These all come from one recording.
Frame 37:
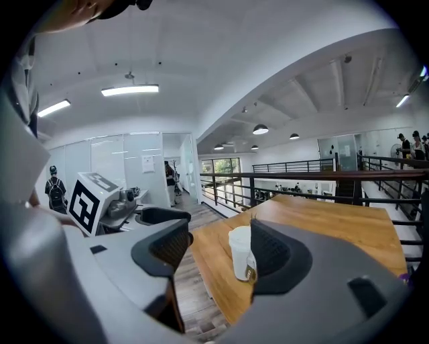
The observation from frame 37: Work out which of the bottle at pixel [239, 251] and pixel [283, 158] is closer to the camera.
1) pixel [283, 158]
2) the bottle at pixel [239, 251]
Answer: 2
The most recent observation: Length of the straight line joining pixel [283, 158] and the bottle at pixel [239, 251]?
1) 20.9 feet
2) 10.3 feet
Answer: 1
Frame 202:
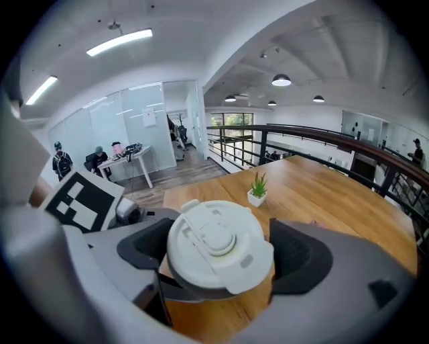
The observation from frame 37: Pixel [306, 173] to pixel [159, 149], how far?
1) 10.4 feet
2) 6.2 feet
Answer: 1
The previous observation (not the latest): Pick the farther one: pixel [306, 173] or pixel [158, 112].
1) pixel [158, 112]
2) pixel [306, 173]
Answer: 1
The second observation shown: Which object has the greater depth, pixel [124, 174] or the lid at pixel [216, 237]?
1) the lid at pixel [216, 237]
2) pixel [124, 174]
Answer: 2
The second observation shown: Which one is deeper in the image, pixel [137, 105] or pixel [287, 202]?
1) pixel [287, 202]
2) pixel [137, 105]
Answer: 2
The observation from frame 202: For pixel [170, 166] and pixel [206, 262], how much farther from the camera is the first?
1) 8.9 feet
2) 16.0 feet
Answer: 1
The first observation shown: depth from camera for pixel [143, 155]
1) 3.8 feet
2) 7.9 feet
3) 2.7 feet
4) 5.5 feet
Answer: 2
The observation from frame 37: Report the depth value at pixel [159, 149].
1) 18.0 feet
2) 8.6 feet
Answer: 2
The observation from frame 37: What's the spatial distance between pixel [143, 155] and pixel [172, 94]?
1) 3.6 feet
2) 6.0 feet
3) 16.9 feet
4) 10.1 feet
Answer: 2
